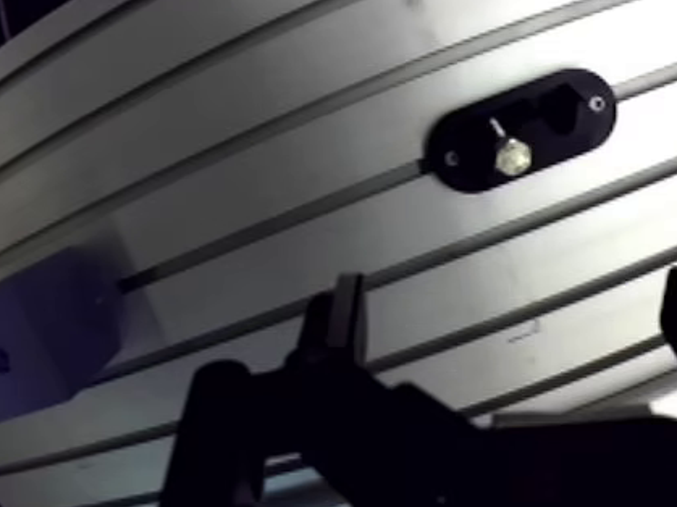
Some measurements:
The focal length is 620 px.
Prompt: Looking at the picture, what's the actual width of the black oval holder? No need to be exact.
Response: Around 2 in

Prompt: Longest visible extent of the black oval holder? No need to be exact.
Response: Around 4 in

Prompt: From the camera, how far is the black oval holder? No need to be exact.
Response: Around 13 in

